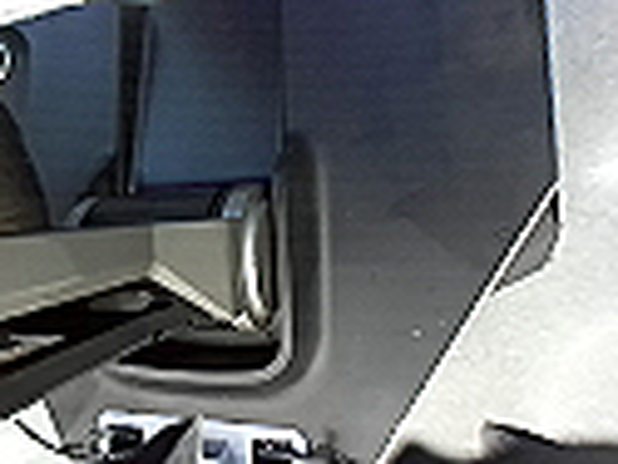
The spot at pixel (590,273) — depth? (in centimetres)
Roughly 62.1 centimetres from the viewpoint.
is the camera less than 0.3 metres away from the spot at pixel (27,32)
Nope.
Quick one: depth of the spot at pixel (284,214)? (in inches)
About 14.9 inches.
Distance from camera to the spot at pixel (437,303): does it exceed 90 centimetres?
Nope.
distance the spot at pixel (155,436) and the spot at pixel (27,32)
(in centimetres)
Around 54.5 centimetres, point to point.
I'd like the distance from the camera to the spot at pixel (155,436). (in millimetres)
Close to 110 millimetres.
